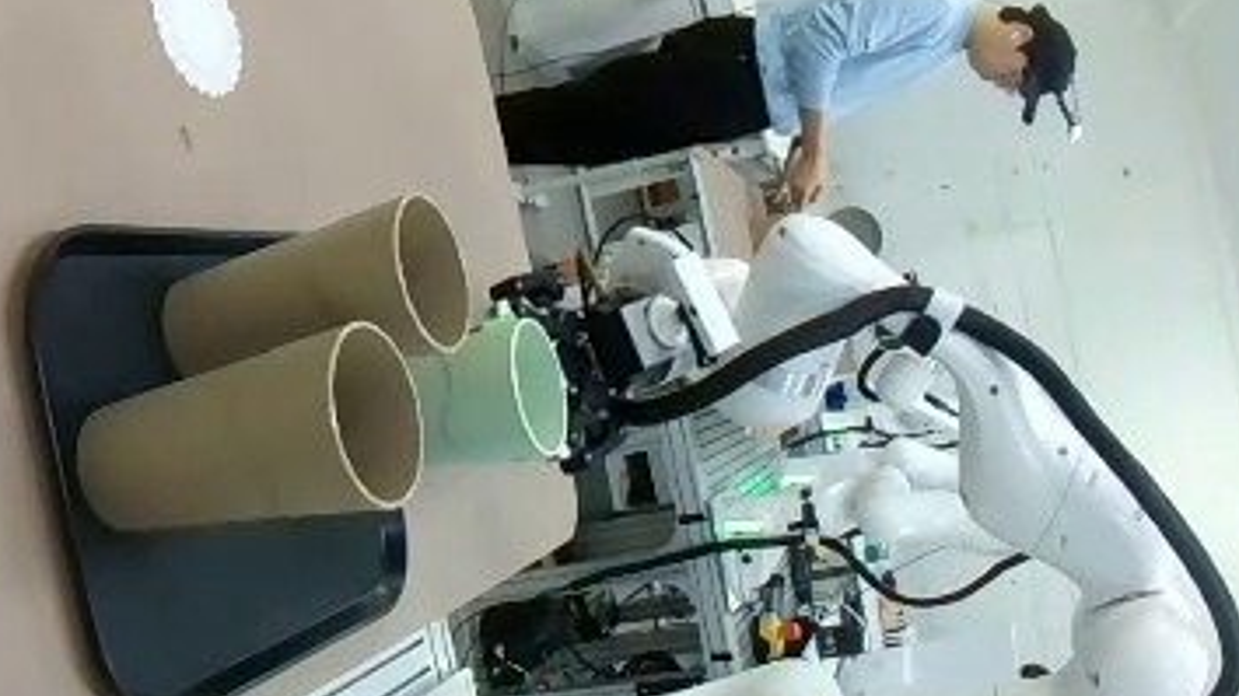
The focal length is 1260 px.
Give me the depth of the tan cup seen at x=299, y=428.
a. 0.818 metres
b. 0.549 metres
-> b
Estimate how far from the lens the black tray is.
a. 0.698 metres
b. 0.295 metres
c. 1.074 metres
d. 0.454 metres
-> a
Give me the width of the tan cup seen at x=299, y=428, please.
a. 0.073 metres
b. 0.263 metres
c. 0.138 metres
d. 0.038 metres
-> a
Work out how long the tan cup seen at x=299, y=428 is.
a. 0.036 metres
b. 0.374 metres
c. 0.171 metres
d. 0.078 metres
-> c
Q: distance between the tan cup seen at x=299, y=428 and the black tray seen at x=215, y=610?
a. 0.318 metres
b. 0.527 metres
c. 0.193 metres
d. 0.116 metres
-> c
